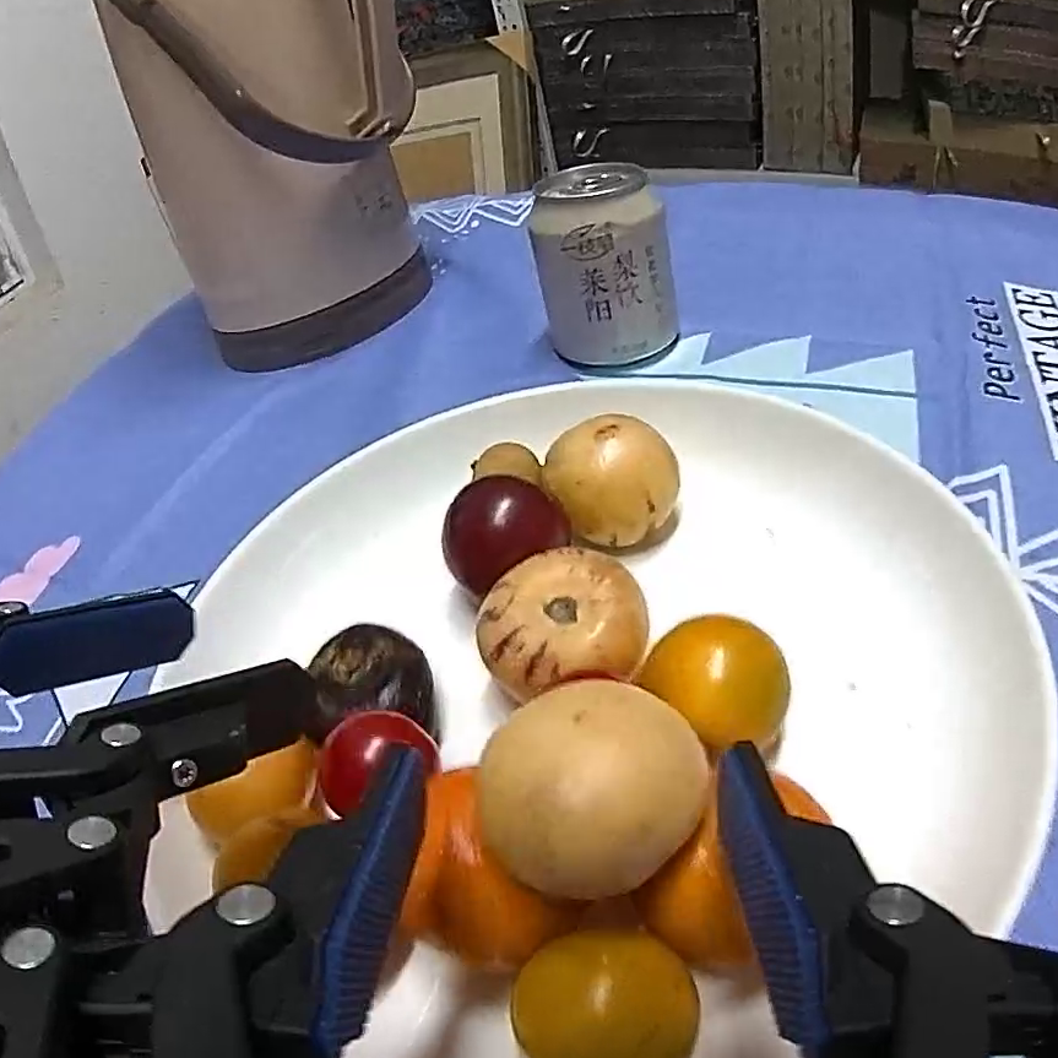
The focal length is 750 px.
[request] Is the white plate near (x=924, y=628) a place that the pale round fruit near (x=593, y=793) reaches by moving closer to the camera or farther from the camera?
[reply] farther
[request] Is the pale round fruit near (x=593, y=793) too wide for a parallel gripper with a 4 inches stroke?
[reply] no
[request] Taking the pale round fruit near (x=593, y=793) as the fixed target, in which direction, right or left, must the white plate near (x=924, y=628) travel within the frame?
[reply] left
